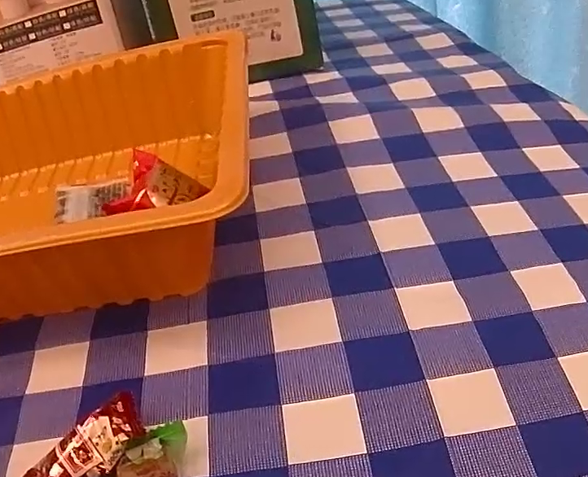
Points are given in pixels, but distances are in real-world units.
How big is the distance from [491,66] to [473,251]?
9.61 inches

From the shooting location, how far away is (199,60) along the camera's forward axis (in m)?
0.390

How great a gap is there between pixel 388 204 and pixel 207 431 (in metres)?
0.165

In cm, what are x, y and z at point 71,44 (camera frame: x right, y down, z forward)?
(-19.9, -19.1, 53.0)

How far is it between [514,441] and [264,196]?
20.0cm

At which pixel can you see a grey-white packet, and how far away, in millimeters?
(89, 200), 325 millimeters

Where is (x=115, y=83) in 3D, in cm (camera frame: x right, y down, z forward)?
(-11.6, -10.9, 39.4)

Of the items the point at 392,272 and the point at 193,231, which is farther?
the point at 392,272

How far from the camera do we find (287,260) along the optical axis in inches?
11.77

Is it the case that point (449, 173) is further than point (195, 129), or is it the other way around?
point (195, 129)

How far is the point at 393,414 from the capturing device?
215 millimetres

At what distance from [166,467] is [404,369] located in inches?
3.91

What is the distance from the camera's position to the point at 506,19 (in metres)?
0.762

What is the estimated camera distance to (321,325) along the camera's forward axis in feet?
0.848

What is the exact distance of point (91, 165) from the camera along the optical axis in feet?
1.335

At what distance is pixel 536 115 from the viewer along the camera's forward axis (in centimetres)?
39.2

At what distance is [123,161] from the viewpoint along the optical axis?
40.3 centimetres

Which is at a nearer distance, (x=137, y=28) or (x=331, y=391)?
(x=331, y=391)

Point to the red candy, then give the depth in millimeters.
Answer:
[85,461], 194 millimeters

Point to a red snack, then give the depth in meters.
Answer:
[154, 185], 0.303 meters

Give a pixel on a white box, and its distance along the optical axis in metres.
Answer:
[40, 1], 0.502 metres
